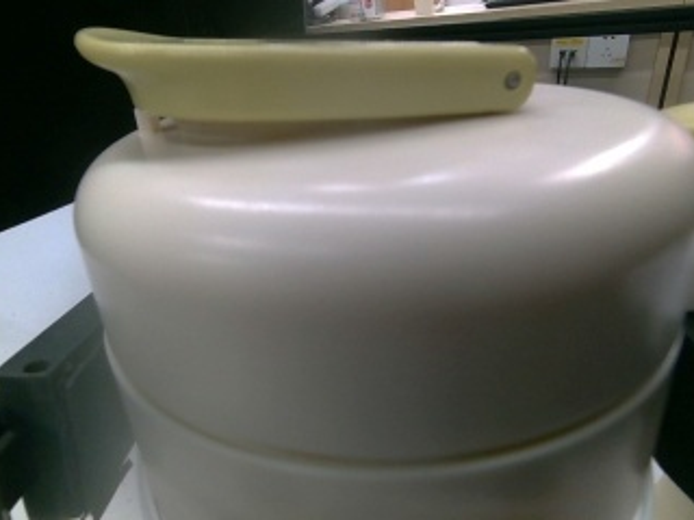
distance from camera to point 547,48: 48.3 in
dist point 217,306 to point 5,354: 10.8 in
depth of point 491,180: 1.8 in
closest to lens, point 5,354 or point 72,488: point 72,488
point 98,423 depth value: 2.6 in
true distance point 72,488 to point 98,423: 0.4 in
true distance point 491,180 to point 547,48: 54.7 in
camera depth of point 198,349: 1.9 in
